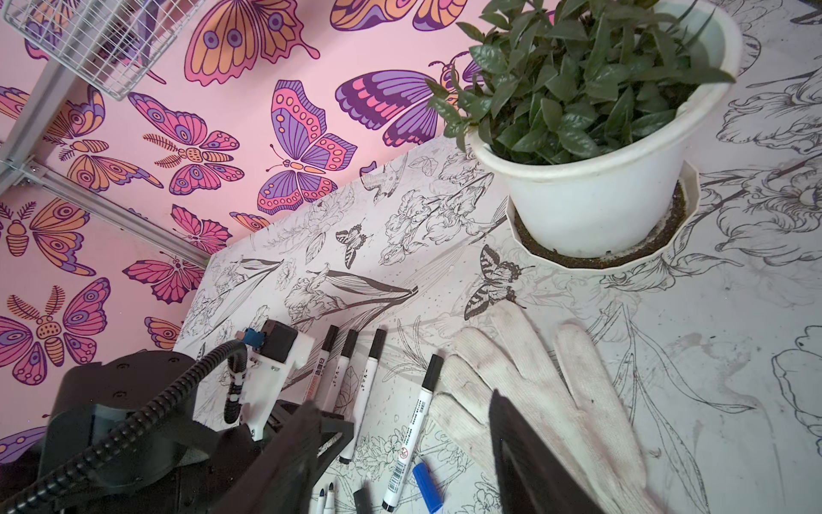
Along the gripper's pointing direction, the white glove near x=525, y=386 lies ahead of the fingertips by twelve centimetres.
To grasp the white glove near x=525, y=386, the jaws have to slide right.
